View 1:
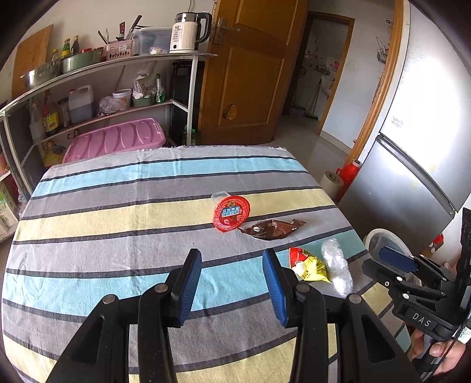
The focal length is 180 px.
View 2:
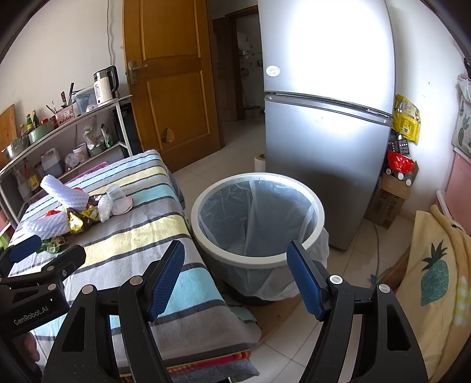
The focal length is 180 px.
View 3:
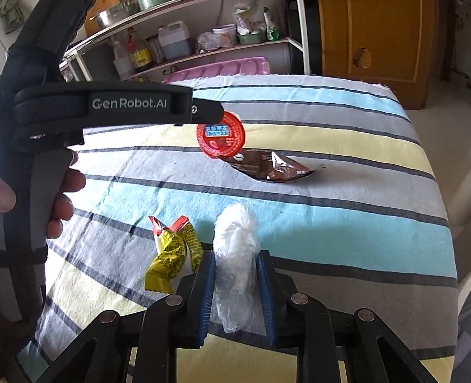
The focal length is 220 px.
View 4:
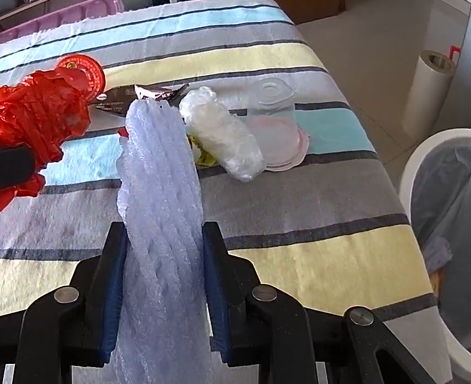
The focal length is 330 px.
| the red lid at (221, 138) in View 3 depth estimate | 8 in |
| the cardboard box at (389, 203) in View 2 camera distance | 27 in |
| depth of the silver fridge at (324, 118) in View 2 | 19 in |
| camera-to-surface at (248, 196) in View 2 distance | 17 in |
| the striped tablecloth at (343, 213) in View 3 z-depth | 6 in |
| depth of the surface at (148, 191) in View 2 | 13 in |
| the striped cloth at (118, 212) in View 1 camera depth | 8 in |
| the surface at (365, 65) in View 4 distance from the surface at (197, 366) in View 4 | 51 in |
